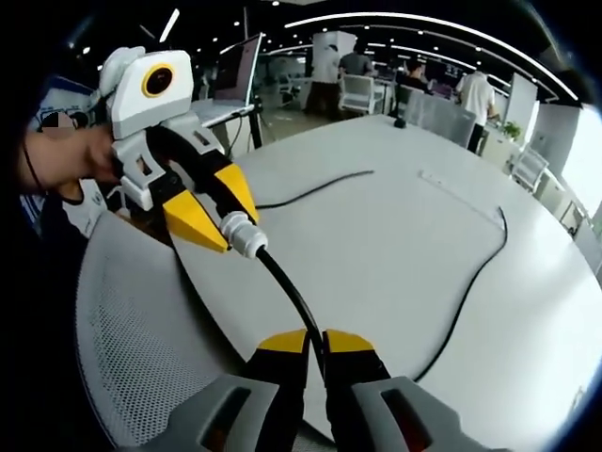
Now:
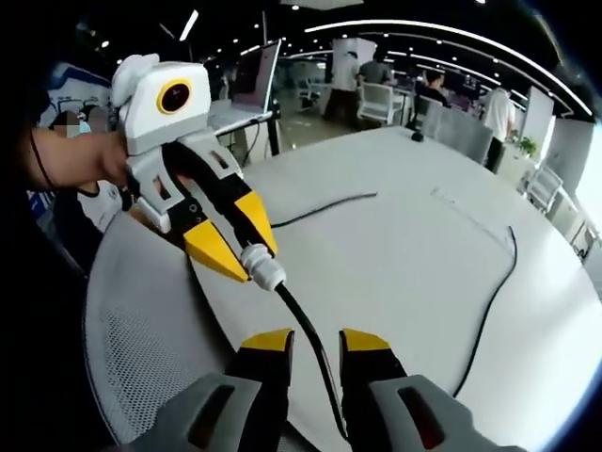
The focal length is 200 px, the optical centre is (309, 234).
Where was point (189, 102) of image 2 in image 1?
[172, 85]
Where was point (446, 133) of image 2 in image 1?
[429, 120]
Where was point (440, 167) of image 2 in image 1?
[424, 151]
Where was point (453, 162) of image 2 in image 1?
[437, 146]
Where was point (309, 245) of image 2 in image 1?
[299, 232]
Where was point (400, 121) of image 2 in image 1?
[381, 110]
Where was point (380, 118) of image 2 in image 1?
[361, 108]
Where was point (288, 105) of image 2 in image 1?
[268, 101]
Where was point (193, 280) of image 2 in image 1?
[184, 277]
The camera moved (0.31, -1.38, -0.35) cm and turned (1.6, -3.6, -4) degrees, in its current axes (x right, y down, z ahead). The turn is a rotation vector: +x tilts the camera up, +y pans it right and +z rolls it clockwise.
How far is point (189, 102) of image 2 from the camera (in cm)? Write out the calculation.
Same point in image 1: (172, 85)
Lens distortion: too large to triangulate
Estimated depth ≈ 11.2 cm
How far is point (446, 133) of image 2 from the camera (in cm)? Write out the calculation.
Same point in image 1: (429, 120)
Lens distortion: too large to triangulate
Estimated depth ≈ 81.6 cm
